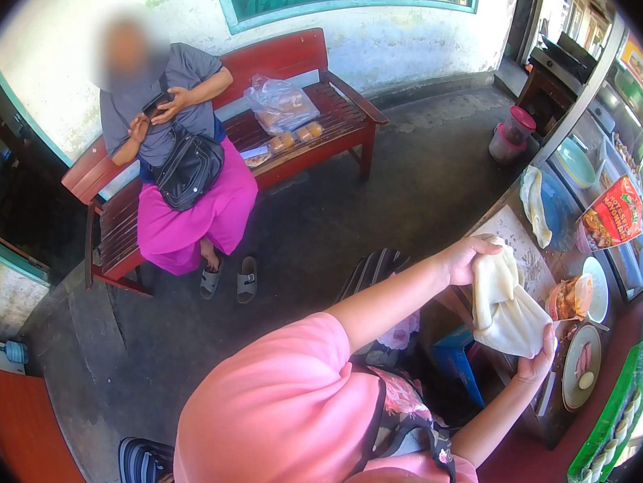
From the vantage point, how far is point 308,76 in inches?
43.85

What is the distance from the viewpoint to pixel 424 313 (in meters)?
0.902

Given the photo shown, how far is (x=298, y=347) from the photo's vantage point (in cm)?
24.7

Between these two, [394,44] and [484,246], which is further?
[394,44]

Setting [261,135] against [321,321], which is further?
[261,135]

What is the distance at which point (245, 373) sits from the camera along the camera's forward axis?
182mm

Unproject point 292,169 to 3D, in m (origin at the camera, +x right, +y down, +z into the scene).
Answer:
(-0.120, -0.304, 1.013)

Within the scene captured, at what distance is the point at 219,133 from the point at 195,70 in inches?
11.17

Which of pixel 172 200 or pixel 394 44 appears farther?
pixel 394 44

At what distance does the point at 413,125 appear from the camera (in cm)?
151.8

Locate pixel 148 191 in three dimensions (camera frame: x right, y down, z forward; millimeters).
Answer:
(-645, -192, 748)

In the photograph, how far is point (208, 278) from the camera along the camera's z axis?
115.8 cm

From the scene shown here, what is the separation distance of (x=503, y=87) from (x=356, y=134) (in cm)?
218.0

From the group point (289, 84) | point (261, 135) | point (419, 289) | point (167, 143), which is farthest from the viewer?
point (261, 135)

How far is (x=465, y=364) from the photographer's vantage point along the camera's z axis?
57.5cm

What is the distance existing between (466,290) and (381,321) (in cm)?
16.6

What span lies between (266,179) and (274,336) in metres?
0.788

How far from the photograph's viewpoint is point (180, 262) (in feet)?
2.787

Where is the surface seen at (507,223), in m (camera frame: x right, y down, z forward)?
(0.389, -0.039, 0.411)

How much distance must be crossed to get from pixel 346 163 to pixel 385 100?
2.015 feet

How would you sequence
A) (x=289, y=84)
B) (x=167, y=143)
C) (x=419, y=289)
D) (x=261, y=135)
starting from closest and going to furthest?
1. (x=419, y=289)
2. (x=167, y=143)
3. (x=289, y=84)
4. (x=261, y=135)

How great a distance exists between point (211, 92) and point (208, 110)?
8.9 cm

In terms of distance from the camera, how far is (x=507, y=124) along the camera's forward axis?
1.136 metres
